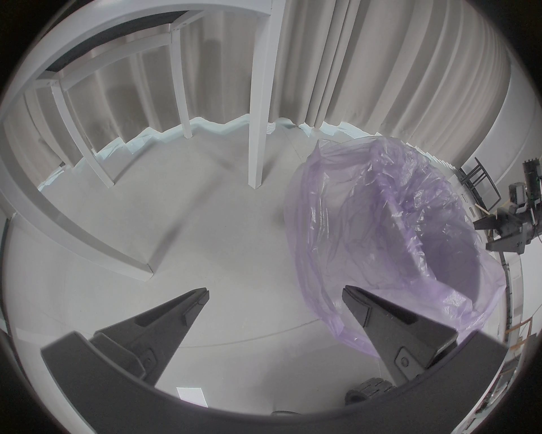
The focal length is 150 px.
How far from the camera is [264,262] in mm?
293

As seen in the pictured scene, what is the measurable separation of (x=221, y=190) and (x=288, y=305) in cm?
31.5

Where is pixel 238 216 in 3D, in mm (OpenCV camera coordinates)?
(-77, -5, 340)

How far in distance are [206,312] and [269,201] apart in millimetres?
286

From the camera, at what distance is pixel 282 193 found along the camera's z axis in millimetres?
393

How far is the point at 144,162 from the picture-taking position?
1.293ft

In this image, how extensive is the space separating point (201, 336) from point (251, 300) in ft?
0.382

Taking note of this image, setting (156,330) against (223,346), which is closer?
(156,330)

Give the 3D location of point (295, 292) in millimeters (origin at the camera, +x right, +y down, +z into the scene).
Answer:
(48, 147, 269)

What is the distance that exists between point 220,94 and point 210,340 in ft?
2.267

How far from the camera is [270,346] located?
209 mm

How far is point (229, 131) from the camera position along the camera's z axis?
53.1 centimetres

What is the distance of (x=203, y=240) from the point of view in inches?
11.71

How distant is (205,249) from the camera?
289 mm

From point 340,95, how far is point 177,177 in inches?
29.19

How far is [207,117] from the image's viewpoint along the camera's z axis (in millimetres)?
502

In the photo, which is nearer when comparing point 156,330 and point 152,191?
point 156,330

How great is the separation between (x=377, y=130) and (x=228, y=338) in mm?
1089

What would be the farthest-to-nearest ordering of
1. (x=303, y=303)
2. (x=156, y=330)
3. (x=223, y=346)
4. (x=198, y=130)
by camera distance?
(x=198, y=130) > (x=303, y=303) > (x=223, y=346) > (x=156, y=330)

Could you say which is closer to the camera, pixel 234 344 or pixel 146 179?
pixel 234 344

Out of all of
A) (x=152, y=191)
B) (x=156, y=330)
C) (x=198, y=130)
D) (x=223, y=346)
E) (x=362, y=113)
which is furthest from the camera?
(x=362, y=113)

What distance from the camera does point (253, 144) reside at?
10.97 inches

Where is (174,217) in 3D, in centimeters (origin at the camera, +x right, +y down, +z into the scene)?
(-23.3, -0.1, 31.4)
